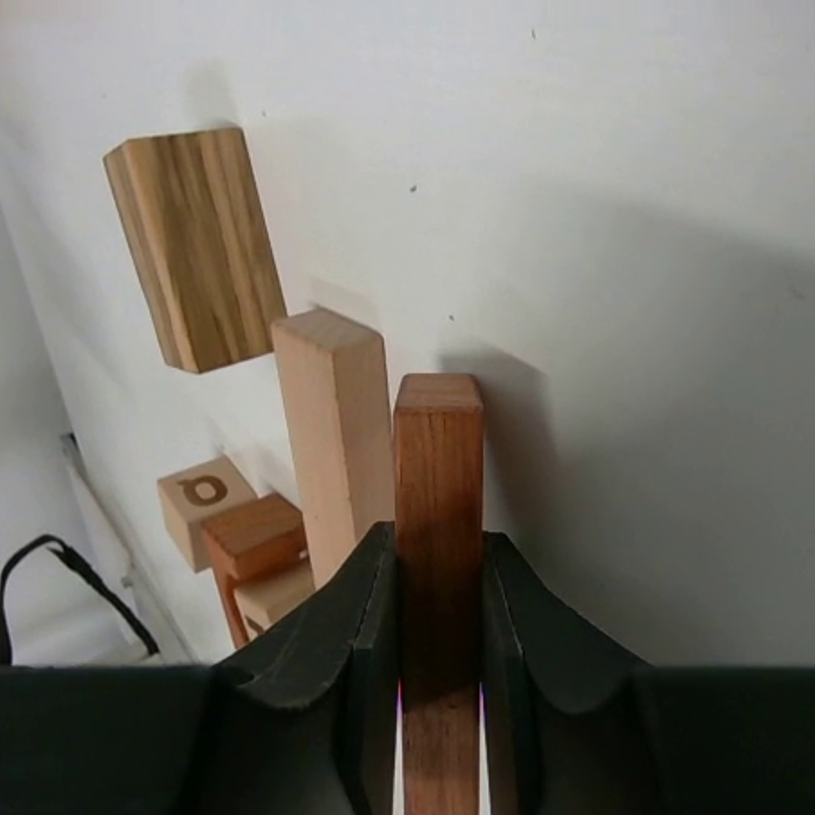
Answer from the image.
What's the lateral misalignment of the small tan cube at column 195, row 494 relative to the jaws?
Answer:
left by 0.096 meters
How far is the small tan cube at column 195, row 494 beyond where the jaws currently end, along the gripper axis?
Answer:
0.085 meters
